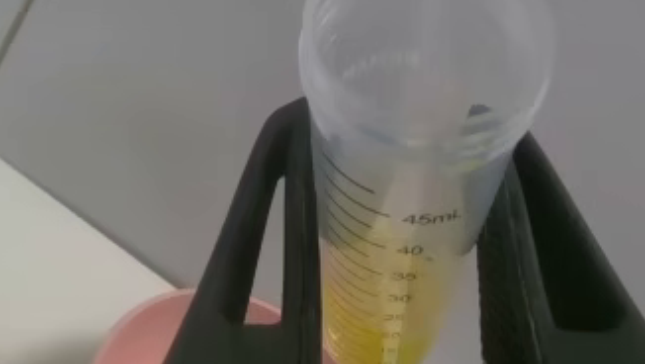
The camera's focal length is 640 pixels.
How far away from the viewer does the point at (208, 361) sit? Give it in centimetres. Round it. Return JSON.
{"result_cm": 8}

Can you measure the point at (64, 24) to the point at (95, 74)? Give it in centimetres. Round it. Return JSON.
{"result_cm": 3}

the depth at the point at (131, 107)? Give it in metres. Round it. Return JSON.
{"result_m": 0.35}

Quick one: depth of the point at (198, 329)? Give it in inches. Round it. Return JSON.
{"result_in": 3}

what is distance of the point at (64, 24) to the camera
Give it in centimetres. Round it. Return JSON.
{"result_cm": 34}

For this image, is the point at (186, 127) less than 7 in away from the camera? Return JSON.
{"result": false}

